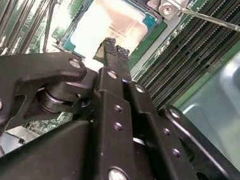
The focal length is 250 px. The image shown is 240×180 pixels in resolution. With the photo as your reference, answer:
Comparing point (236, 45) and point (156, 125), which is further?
point (236, 45)

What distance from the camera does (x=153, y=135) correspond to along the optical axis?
0.09 metres

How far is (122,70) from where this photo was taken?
5.45 inches

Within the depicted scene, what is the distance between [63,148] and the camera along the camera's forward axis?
7.3cm

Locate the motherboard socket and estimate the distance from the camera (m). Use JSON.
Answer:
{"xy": [79, 46], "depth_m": 0.176}

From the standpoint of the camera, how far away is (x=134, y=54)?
0.19 metres

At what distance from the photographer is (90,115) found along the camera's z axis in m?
0.10

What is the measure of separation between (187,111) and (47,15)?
0.14 m

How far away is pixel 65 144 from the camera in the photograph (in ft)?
0.24

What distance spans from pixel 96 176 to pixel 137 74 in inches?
5.63

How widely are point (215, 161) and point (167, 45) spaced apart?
10.3 cm

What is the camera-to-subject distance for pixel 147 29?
17.3cm

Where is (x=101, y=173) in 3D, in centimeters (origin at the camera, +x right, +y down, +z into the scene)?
(-0.5, 2.0, 6.3)

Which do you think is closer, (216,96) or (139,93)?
(139,93)

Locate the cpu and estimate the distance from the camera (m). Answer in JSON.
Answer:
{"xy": [110, 20], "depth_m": 0.165}

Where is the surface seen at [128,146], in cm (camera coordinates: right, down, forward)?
(0.2, 1.7, 7.7)

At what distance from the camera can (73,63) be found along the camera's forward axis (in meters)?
0.11

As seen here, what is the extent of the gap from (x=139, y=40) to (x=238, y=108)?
3.15 inches
